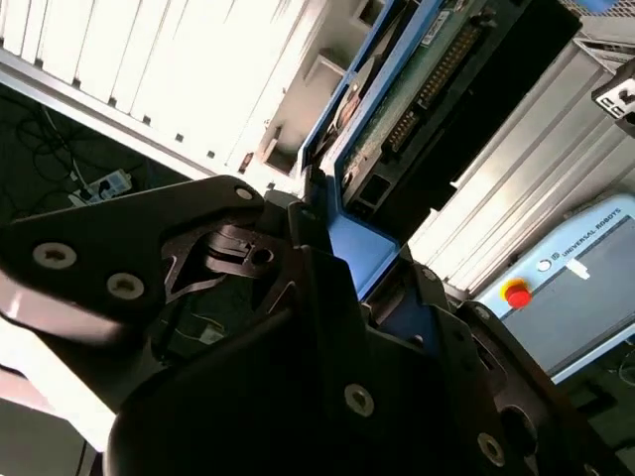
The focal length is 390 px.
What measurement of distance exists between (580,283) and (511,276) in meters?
0.097

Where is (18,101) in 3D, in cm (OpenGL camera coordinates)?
(-94.3, 42.6, -122.9)

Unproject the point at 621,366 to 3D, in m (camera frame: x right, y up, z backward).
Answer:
(1.363, -0.582, -1.732)

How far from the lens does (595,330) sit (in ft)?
1.836

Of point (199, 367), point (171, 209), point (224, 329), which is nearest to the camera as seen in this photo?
point (199, 367)

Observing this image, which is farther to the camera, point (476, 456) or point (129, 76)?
point (129, 76)

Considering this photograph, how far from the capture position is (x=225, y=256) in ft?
0.356

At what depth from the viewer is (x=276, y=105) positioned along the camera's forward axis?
435 millimetres

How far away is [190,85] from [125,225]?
39.1 centimetres

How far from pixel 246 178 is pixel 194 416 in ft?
1.434

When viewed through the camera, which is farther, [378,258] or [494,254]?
[494,254]

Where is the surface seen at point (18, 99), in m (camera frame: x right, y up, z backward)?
(-0.940, 0.431, -1.225)

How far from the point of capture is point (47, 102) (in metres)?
0.431

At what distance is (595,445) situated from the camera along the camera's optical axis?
0.091 m

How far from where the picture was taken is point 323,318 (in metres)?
0.079

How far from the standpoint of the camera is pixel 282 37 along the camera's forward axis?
398 millimetres

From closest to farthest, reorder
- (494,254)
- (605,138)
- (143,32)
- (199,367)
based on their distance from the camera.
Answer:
1. (199,367)
2. (143,32)
3. (605,138)
4. (494,254)

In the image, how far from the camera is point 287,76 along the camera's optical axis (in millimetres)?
419

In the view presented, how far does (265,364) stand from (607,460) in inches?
3.23

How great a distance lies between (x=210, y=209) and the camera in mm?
97

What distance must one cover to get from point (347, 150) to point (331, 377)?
11.1 centimetres

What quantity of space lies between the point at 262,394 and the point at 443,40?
112mm

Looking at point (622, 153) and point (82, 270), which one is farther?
point (622, 153)
